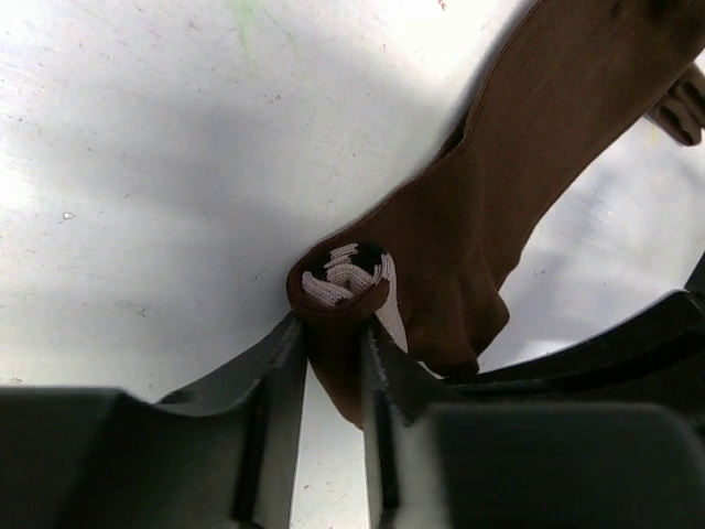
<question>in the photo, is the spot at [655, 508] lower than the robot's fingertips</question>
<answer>yes</answer>
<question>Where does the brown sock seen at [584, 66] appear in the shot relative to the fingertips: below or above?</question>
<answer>above</answer>
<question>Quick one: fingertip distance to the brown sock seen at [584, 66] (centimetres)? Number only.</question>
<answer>14.4</answer>
